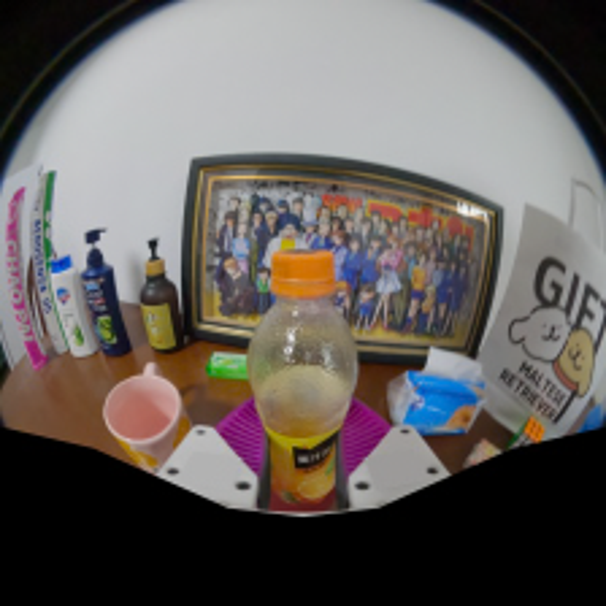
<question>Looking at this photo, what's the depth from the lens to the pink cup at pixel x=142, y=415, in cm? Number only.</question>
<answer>20</answer>
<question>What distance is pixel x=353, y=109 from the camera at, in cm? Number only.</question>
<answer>34</answer>
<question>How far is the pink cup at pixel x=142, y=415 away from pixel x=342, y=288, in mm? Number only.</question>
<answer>360</answer>
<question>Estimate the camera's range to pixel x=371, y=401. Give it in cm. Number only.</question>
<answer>34</answer>
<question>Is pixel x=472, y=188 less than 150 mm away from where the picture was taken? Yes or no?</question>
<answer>no</answer>
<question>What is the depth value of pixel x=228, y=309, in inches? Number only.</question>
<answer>17</answer>
